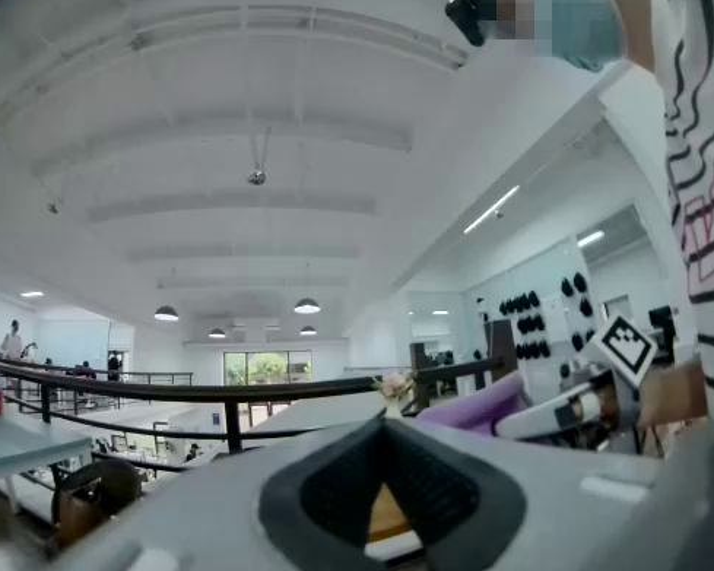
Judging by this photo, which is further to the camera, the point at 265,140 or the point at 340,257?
the point at 340,257

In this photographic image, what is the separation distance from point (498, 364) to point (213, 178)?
4.62m

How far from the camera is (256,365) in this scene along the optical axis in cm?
633.5

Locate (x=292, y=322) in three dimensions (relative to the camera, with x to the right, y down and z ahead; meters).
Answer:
(-2.074, 1.148, 6.892)

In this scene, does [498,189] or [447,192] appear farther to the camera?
[447,192]

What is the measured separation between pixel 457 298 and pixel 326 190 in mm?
3810

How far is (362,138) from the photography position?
2.79m

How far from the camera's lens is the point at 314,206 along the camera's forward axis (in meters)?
4.08

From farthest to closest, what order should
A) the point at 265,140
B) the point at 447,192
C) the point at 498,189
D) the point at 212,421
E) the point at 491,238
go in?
the point at 212,421, the point at 491,238, the point at 265,140, the point at 447,192, the point at 498,189

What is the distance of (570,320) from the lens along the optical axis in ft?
8.30

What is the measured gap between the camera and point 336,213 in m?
4.38

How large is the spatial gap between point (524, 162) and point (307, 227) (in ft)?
13.26

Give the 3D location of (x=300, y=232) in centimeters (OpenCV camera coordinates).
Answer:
(-124.4, -116.2, 477.1)

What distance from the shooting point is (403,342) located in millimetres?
4257

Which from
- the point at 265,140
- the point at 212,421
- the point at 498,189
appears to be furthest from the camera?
the point at 212,421

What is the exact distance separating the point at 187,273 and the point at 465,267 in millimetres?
7021

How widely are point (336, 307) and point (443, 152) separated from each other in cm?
537.1

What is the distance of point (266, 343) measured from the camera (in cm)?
654.7

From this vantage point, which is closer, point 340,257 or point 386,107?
point 386,107

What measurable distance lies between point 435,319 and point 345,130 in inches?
161.27

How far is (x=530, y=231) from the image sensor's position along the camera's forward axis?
127.08 inches

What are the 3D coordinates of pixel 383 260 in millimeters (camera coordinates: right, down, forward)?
(476, -458, 3995)

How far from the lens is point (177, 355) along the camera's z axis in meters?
5.39
